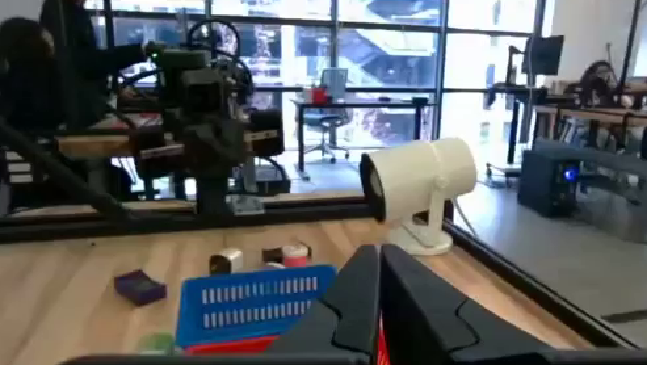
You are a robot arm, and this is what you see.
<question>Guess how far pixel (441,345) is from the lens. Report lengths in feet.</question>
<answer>It's 0.2ft away.</answer>
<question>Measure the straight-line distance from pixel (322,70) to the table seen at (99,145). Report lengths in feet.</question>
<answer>About 10.1ft, straight-line.</answer>
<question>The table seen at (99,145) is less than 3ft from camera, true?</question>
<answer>no</answer>
